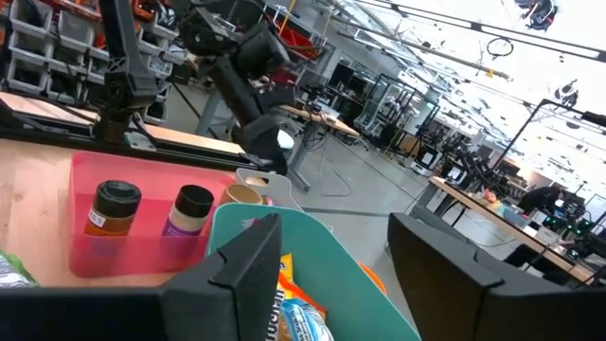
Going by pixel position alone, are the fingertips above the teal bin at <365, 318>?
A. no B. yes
B.
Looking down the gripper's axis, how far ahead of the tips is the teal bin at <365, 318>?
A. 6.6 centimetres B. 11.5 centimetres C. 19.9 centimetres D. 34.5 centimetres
C.
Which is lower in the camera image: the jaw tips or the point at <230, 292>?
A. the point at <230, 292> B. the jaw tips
A.
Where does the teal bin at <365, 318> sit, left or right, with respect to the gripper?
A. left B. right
B.
